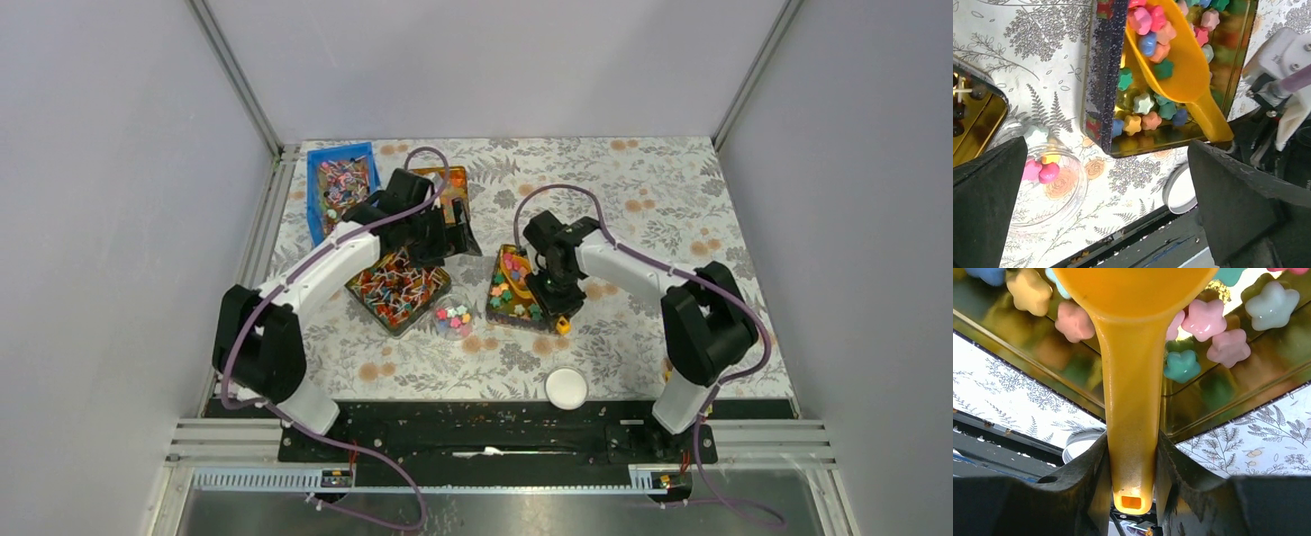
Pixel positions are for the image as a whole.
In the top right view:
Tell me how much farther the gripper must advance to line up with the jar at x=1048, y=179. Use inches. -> 1.9 in
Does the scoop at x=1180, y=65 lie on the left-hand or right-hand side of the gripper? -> right
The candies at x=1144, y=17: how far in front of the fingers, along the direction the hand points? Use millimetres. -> 134 mm
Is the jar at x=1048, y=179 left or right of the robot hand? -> left
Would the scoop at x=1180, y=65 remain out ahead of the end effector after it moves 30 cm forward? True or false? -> false
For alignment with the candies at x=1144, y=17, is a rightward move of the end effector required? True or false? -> true
